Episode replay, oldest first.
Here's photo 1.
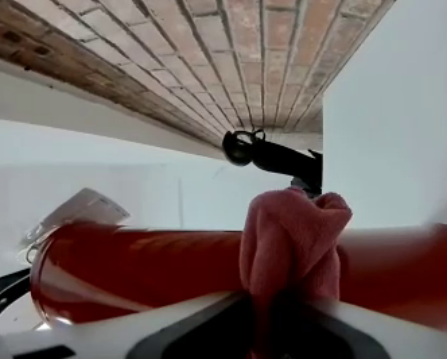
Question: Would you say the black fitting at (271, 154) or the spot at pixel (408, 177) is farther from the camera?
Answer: black fitting at (271, 154)

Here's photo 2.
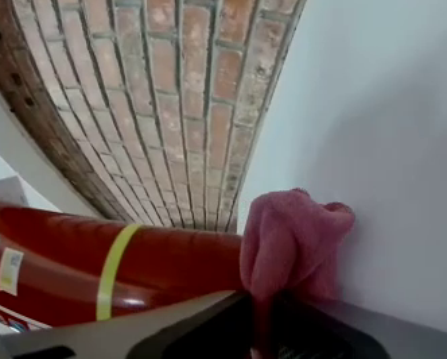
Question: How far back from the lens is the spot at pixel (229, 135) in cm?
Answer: 50.1

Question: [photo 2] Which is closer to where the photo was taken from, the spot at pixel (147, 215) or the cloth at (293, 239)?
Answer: cloth at (293, 239)

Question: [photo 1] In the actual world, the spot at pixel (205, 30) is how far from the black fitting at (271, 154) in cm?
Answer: 72.2

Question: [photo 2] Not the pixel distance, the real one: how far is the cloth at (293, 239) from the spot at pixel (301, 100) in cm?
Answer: 18.9

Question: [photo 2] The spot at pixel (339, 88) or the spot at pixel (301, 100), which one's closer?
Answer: spot at pixel (339, 88)

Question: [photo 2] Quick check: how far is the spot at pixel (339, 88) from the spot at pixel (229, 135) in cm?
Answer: 37.2

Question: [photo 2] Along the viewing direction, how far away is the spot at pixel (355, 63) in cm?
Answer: 11.8

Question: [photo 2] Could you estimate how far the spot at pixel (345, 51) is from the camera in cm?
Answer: 13.2

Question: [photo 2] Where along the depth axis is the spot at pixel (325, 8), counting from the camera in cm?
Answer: 17.1

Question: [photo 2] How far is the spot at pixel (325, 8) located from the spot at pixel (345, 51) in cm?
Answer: 9.4

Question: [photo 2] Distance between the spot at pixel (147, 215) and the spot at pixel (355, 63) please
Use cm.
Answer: 106.6

